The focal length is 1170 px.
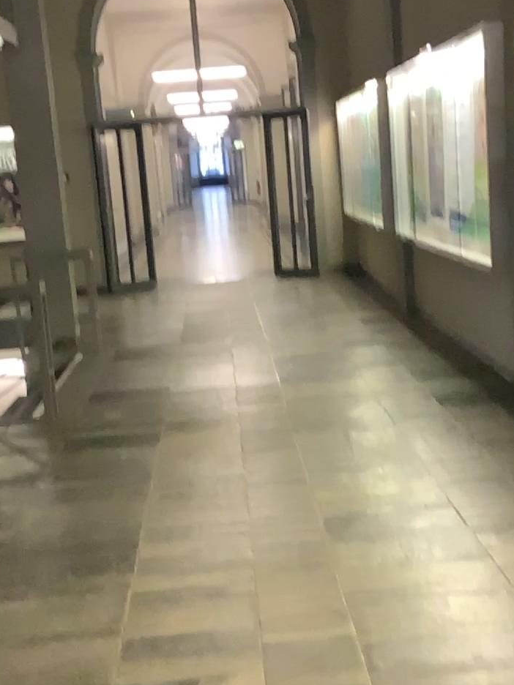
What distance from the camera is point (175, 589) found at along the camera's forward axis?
4134 millimetres

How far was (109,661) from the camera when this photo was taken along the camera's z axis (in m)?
3.61

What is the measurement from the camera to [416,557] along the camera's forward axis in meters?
4.26

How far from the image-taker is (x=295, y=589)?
4.06 meters

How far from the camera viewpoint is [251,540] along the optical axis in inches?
178

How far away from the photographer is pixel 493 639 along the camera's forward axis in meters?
3.55
